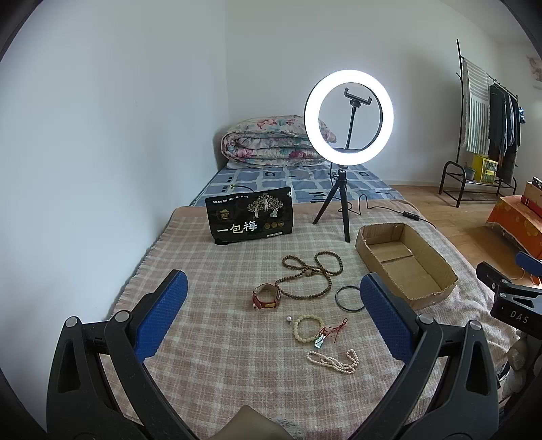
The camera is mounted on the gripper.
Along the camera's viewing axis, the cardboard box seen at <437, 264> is 380 mm out.
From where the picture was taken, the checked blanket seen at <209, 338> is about 321 mm away.
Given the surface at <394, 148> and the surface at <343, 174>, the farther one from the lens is the surface at <394, 148>.
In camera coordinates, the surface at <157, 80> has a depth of 539 mm.
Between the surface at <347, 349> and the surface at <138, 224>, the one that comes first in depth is the surface at <347, 349>.
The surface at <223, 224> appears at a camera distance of 565 mm.
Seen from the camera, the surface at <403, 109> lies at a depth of 1541 mm.
